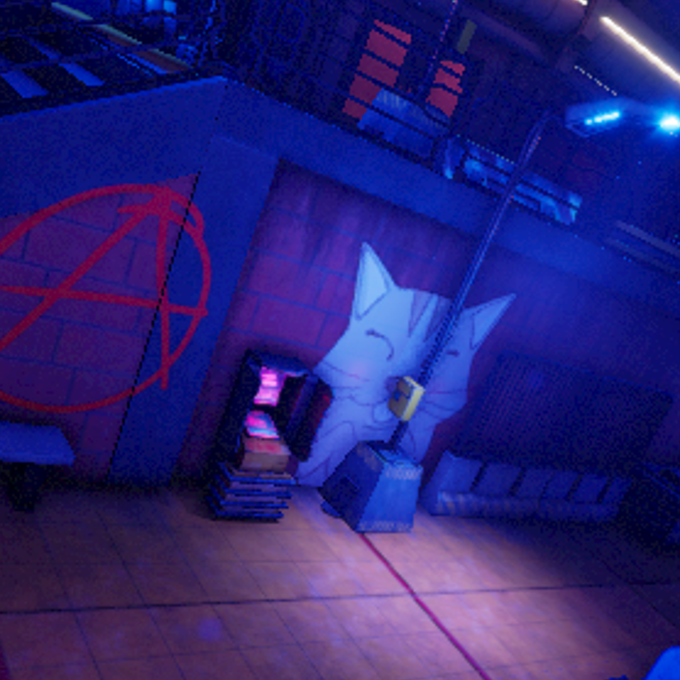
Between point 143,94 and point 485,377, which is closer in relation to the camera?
point 143,94

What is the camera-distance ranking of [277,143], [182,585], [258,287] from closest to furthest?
[182,585], [277,143], [258,287]

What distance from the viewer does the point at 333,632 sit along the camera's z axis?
8127 millimetres

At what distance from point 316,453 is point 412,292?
8.65 feet

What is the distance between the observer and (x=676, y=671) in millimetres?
8315

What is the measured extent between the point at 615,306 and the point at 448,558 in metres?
5.32

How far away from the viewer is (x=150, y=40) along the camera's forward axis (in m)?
24.2

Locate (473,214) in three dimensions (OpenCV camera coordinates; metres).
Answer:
(1.76, -1.53, 10.46)

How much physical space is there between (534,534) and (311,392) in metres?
5.45

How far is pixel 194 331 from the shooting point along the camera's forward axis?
915 cm

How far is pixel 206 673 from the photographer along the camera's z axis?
268 inches

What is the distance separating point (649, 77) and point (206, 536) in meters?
14.8

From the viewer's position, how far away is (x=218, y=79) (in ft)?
27.2

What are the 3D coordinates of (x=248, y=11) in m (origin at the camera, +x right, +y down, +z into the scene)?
(-2.20, -8.07, 22.13)

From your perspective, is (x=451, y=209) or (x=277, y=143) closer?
(x=277, y=143)

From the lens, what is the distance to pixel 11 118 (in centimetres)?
751

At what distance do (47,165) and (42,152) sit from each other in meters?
0.11

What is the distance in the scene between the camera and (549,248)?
1140cm

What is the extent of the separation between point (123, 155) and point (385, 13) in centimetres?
318

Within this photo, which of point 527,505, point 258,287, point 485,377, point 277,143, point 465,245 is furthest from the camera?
point 527,505

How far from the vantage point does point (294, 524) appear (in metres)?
10.1

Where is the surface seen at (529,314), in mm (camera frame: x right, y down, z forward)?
(2967, -320, 12202)

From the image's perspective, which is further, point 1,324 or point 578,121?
point 578,121
